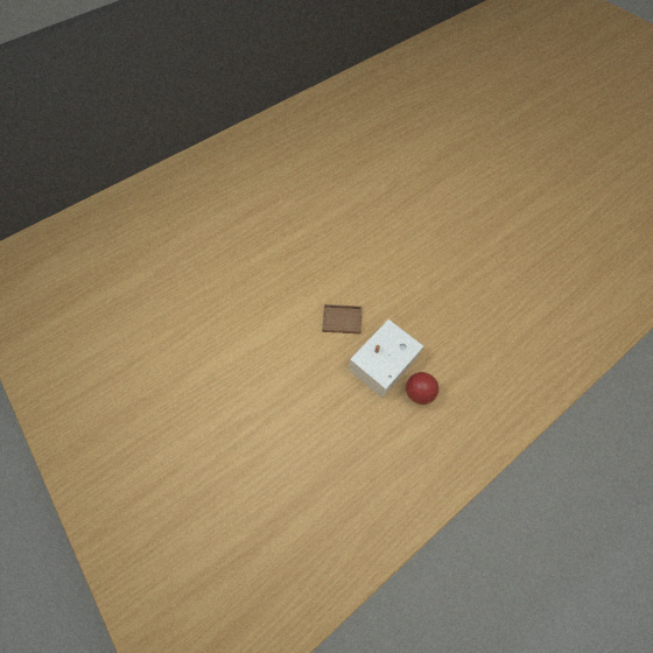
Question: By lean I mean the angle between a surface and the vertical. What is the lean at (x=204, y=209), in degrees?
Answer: 90 deg

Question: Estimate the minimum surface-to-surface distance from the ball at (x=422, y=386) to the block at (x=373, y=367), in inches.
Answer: 0.6 inches

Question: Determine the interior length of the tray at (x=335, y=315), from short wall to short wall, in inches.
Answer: 2.8 inches

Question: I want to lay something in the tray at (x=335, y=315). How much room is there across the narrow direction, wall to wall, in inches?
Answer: 2.1 inches

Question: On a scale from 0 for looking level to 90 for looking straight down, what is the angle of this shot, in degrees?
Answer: 64 deg

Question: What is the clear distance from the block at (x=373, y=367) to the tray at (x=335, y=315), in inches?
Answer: 1.2 inches

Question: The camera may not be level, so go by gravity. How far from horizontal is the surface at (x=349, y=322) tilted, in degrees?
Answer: 0 deg

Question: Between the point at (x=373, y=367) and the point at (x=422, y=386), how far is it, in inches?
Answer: 3.4 inches

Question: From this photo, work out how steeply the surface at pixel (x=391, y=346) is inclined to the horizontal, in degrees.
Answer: 0 deg

